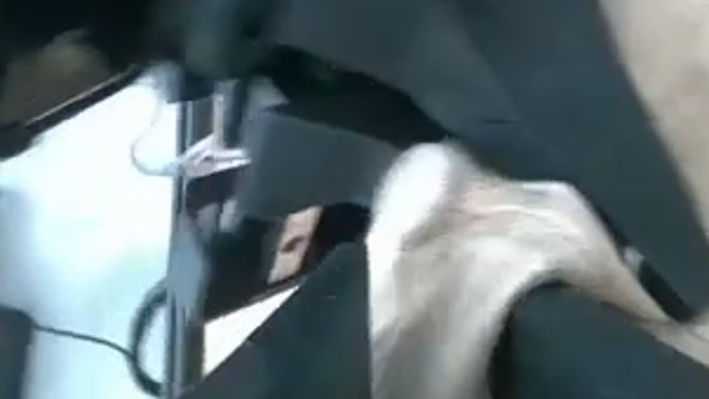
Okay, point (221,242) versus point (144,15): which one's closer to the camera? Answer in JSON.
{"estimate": "point (144,15)"}
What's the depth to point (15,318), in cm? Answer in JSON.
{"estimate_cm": 231.6}
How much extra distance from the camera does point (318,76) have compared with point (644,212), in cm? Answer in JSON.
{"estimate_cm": 3.0}
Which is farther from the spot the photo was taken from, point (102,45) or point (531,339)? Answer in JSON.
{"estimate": "point (102,45)"}
